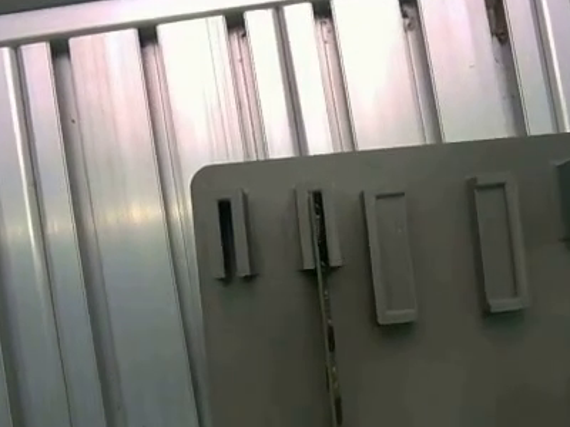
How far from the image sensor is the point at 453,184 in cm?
24.5

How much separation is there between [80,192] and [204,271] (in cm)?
6.8

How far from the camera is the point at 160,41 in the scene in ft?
0.86

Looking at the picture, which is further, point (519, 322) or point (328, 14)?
point (328, 14)

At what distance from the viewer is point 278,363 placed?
0.780 ft

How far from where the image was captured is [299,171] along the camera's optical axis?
246 millimetres

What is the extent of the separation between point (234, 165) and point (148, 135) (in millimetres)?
43

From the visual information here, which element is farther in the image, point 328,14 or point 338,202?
point 328,14

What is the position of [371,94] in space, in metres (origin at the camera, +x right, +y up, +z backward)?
(0.039, 0.054, -0.259)

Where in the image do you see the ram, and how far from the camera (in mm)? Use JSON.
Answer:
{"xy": [331, 330], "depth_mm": 237}

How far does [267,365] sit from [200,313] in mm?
38

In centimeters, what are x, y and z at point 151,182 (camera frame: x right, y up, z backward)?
(-5.9, 1.3, -25.6)

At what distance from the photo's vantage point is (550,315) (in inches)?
9.38

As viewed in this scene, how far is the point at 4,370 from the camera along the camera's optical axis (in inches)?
9.72

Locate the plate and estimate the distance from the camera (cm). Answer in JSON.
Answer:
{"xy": [485, 387], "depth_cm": 23.5}

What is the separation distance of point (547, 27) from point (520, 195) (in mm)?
83

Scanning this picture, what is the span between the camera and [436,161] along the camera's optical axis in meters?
0.25

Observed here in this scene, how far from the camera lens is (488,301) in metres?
0.23
